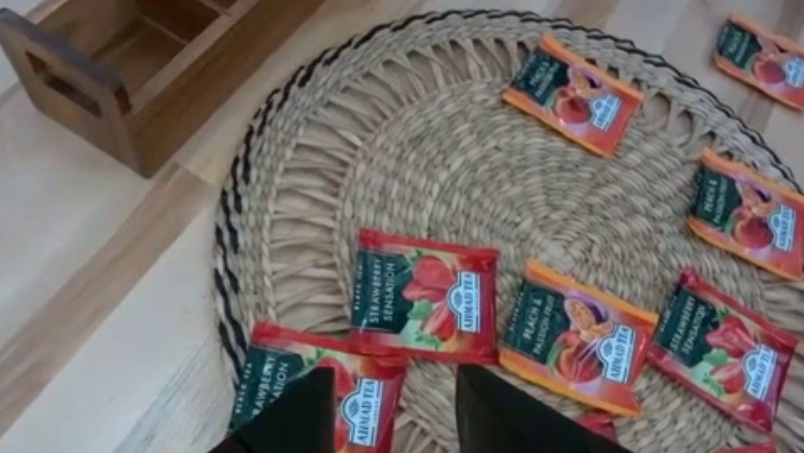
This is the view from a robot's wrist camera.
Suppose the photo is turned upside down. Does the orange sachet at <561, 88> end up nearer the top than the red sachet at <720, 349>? no
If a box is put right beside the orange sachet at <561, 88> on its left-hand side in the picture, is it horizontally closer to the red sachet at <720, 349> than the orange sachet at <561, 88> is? no
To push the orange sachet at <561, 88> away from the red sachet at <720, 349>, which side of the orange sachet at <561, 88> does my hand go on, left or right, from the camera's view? right
